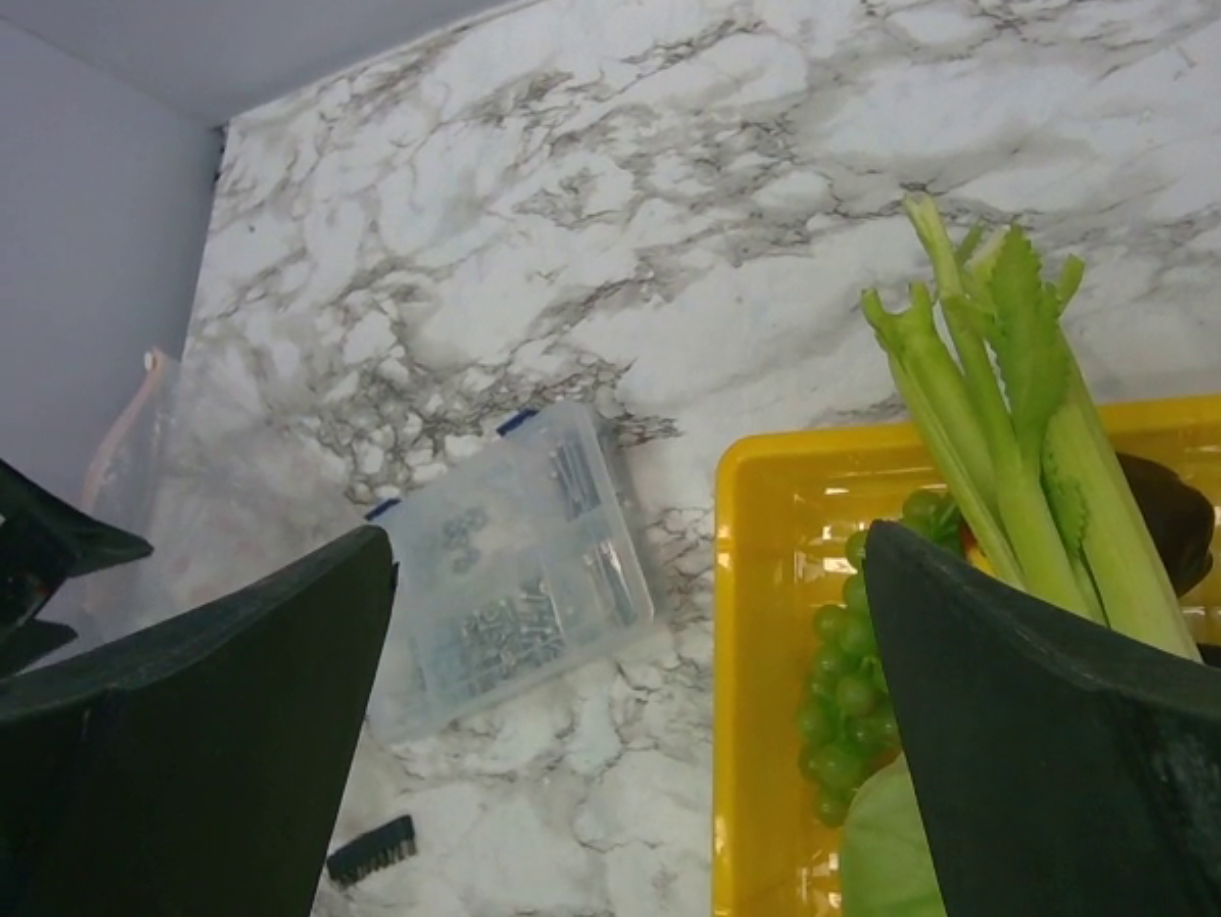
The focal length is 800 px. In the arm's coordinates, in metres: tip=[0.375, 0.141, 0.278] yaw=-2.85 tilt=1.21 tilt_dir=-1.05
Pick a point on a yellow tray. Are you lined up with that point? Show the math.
Yellow tray: pixel (801, 491)
Spot straight below the gripper: (942, 610)
Offset right in the image ≈ -0.055 m
Offset up in the image ≈ 0.058 m
Image right, in the arm's axes = (cos(yaw), sin(yaw)) = (cos(-2.85), sin(-2.85)) = (-0.958, -0.287)
Image up, in the arm's axes = (-sin(yaw), cos(yaw)) = (0.287, -0.958)
Move = offset right * image right + offset up * image up = -0.055 * (-0.958, -0.287) + 0.058 * (0.287, -0.958) = (0.069, -0.040) m
Goal = tip + move = (0.375, 0.141) + (0.069, -0.040) = (0.444, 0.101) m
Distance to move = sqrt(0.069^2 + (-0.040)^2) = 0.080 m
Lined up (within 0.02 m)? 0.080 >= 0.02, so no
